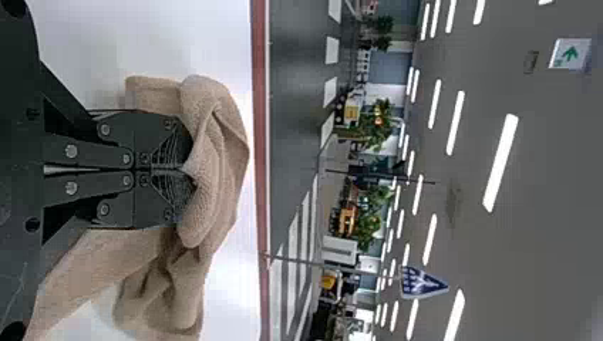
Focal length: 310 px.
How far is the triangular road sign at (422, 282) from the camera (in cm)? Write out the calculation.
Actual size ≈ 45.9 cm
Edge pixels: (401, 282), (443, 282)
Size in pixels = 443 − 401 = 42 px
Distance from the camera = focal length × actual size ÷ size in pixels = 310 × 45.9 ÷ 42 = 338.8 cm
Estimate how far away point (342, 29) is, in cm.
808.9
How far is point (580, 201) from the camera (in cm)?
236.7
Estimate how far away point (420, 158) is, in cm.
939.1
